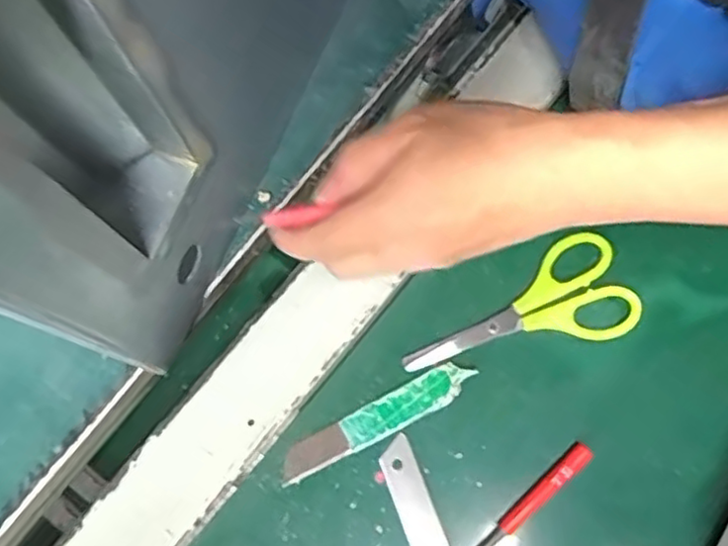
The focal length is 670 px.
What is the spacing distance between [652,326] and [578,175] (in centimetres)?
16.4

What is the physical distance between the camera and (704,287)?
36.3 cm

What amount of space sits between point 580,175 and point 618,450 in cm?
17.9

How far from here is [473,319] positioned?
366 millimetres

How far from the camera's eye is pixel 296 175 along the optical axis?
1.330 feet

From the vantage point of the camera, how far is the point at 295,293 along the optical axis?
0.37 metres

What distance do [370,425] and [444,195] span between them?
16.2 centimetres

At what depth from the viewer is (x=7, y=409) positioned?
37.3 centimetres

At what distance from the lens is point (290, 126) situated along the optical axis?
1.353 ft

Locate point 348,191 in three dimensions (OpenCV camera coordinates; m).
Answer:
(-0.006, -0.032, 0.262)

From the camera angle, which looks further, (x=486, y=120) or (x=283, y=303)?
(x=283, y=303)

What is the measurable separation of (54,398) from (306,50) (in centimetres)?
24.6

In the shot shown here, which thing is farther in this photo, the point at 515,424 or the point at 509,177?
the point at 515,424

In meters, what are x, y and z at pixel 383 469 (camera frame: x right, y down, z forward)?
(0.010, 0.103, 0.348)

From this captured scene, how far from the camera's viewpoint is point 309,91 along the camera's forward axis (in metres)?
0.42

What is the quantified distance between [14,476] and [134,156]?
18.9 centimetres

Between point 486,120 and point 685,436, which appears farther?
point 685,436

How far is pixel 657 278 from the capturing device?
1.192 ft

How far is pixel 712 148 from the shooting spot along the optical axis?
0.22 meters

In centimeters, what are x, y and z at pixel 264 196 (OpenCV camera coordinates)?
(-5.9, -4.5, 40.1)

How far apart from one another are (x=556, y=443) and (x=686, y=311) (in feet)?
0.34
